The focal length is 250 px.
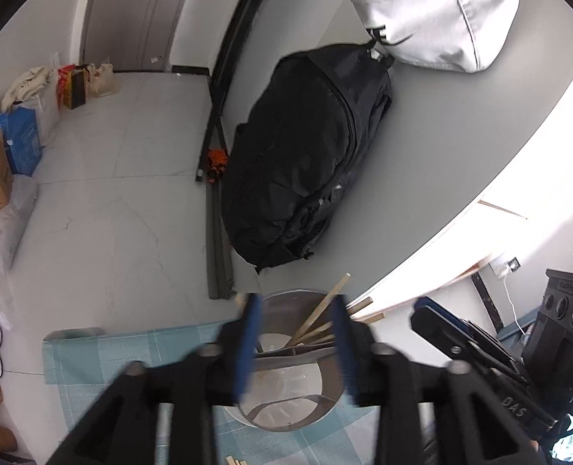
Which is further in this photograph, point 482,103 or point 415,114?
point 415,114

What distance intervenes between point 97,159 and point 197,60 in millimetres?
1429

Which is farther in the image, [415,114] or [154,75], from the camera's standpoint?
[154,75]

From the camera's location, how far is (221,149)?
1119 mm

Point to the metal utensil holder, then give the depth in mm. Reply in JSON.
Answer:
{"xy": [291, 412], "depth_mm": 194}

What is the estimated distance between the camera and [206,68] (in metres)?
1.81

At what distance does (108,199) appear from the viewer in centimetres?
82.2

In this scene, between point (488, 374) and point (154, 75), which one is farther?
point (154, 75)

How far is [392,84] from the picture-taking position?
0.34 metres

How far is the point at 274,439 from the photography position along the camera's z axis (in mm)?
241

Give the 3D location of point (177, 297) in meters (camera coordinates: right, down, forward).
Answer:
(-0.344, 0.203, 0.728)

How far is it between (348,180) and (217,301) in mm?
581

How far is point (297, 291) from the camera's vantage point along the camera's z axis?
0.19 meters

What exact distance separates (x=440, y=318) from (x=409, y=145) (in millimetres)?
287

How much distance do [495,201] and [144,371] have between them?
48.4cm

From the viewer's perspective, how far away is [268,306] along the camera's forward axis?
0.620 ft

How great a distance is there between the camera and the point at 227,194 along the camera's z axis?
56.6 centimetres

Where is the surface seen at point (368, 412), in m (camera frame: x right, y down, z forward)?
(0.124, 0.275, 0.299)

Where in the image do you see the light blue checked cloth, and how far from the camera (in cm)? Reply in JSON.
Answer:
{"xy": [102, 354], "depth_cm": 22.7}
